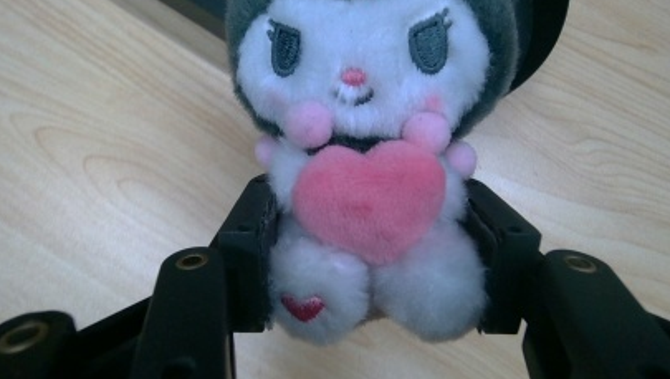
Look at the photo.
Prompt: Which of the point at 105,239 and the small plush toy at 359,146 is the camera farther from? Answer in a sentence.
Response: Of the point at 105,239 and the small plush toy at 359,146, the one with the larger depth is the point at 105,239.

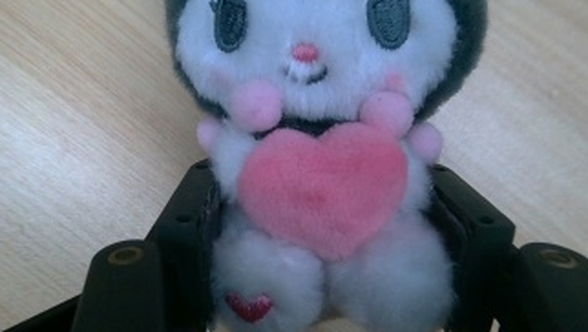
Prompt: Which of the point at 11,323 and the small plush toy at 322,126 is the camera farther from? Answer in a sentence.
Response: Of the point at 11,323 and the small plush toy at 322,126, the one with the larger depth is the point at 11,323.

